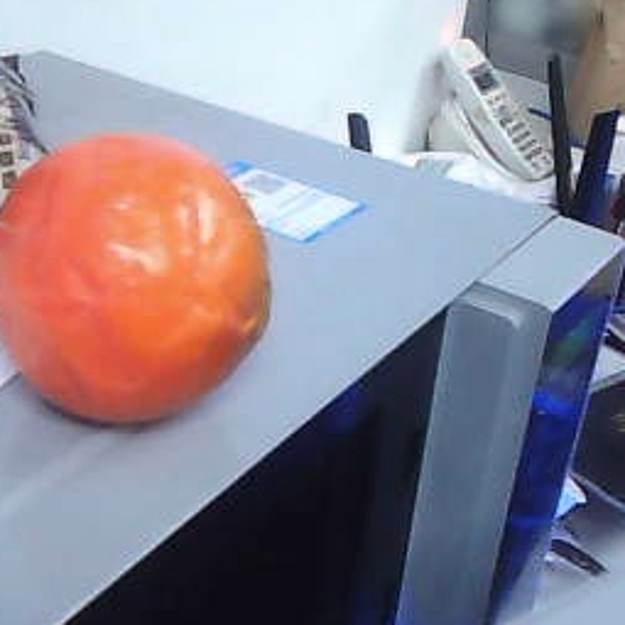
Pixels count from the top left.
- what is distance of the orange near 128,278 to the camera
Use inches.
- 10.6in
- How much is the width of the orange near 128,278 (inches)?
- 2.9in
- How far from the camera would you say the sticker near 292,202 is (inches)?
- 17.3in
